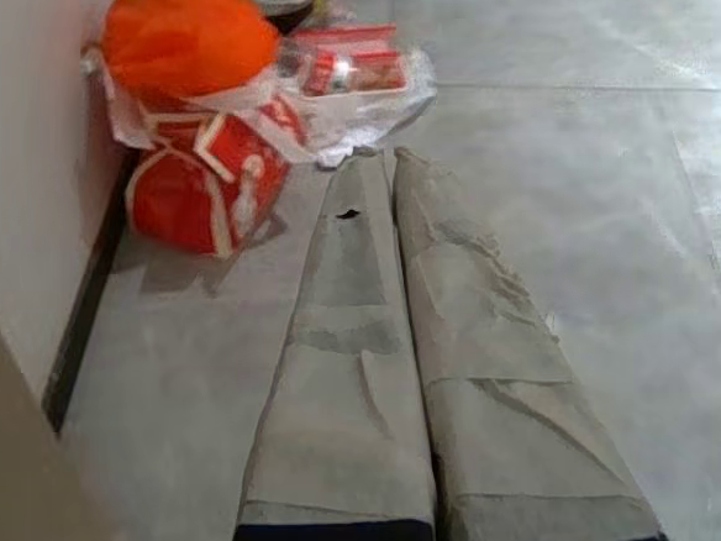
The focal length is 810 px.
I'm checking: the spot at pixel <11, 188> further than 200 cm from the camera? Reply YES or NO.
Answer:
NO
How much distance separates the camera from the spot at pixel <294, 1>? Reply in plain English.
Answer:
The camera sees the spot at pixel <294, 1> at a depth of 124.8 cm.
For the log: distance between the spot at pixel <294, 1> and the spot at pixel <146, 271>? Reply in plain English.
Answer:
The spot at pixel <294, 1> and the spot at pixel <146, 271> sit about 51.3 cm from each other.
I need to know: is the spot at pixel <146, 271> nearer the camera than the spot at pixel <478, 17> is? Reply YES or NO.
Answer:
YES
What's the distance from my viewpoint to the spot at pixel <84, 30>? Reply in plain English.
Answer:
Measured from the camera, the spot at pixel <84, 30> is 91.0 cm away.
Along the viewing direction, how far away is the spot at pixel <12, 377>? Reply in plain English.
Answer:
The range from the camera to the spot at pixel <12, 377> is 40.4 cm.
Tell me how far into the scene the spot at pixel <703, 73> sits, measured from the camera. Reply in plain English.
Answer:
The photo places the spot at pixel <703, 73> at a depth of 129.8 cm.
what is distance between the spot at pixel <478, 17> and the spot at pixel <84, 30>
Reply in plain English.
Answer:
The Euclidean distance from the spot at pixel <478, 17> to the spot at pixel <84, 30> measures 73.8 cm.
